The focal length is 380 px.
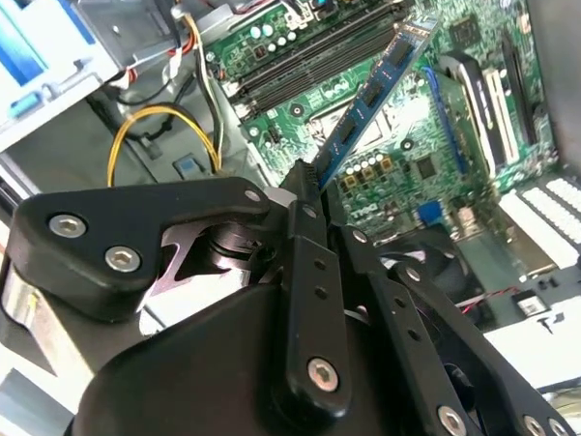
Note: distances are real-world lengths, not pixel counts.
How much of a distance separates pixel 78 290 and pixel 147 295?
1.2 cm

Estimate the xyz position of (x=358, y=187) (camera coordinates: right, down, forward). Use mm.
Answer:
(65, -30, 373)

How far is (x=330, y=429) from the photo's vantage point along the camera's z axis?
0.065m

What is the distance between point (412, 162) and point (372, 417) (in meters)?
0.318

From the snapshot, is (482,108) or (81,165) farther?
(81,165)

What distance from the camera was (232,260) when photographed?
0.115 meters

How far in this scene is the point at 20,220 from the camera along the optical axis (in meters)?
0.070

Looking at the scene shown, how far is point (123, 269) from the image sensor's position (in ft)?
0.234

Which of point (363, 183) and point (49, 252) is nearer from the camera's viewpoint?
point (49, 252)

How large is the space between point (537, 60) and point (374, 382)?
34.2cm

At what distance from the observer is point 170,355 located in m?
0.064

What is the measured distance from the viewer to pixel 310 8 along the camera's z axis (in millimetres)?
284

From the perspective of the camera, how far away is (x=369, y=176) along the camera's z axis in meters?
0.359

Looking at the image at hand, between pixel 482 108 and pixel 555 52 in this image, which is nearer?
pixel 482 108

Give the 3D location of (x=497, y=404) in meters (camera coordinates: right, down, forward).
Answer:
(0.046, 0.041, 0.085)

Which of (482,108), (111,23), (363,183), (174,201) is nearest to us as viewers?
(174,201)

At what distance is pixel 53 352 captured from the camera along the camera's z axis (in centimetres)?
7.3

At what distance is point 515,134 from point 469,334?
30.3 centimetres

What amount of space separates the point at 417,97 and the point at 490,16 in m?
0.078

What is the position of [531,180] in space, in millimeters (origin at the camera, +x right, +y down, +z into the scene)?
(231, -36, 368)

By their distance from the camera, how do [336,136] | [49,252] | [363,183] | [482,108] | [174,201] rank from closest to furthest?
[49,252] → [174,201] → [336,136] → [482,108] → [363,183]

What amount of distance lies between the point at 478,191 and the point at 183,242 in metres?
0.307

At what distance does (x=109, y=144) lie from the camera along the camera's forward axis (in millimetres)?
333
